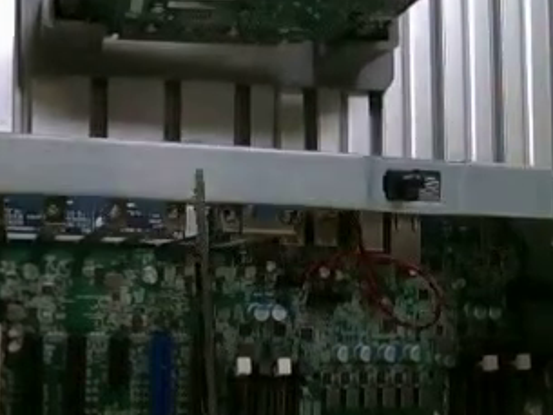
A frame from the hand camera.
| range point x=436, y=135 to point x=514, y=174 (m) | 0.204 |
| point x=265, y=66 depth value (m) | 0.399 |
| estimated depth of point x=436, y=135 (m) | 0.446 |
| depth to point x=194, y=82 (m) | 0.393 |
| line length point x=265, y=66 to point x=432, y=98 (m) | 0.110 |
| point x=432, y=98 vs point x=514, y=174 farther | point x=432, y=98 |
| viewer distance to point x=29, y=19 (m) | 0.360 |
